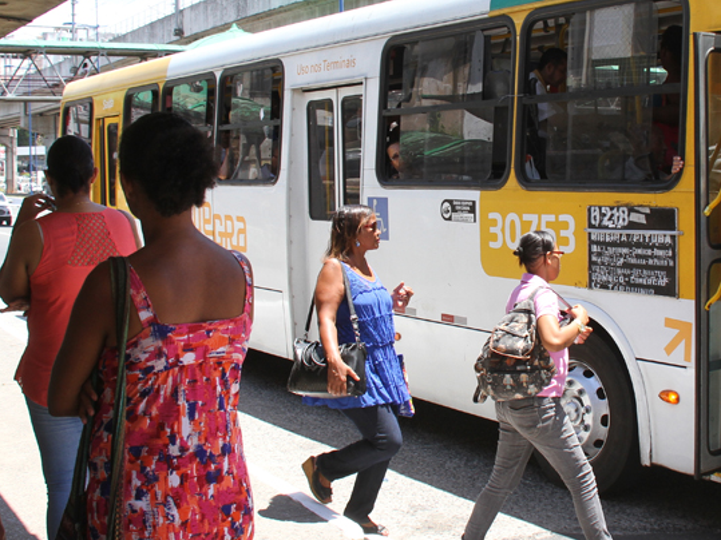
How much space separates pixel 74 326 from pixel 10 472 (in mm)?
4095

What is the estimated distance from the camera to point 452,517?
19.8ft

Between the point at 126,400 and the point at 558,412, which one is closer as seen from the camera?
the point at 126,400

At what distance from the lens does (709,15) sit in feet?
17.2

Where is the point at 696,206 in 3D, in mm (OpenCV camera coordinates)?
(1752, -329, 5345)

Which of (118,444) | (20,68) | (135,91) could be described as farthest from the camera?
(20,68)

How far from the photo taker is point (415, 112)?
7.55 meters

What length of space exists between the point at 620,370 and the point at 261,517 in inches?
83.3

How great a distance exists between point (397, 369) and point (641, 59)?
220 centimetres

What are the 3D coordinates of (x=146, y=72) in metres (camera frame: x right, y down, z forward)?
(-2.38, -2.22, 12.07)

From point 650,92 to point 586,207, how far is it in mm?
780

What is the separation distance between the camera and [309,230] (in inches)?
356

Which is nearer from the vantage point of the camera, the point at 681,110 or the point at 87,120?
the point at 681,110

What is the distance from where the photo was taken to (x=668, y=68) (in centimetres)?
557

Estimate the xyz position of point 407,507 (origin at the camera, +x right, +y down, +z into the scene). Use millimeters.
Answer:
(281, 1385, 6247)

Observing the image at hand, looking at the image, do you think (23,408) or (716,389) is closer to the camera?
(716,389)

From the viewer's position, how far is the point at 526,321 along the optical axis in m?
4.68

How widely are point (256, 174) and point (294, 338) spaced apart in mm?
1586

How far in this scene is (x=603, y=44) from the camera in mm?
5990

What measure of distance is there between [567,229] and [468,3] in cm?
181

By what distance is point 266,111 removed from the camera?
9461mm

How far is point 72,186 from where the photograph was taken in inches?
168

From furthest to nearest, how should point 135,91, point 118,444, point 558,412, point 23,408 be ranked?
point 135,91
point 23,408
point 558,412
point 118,444
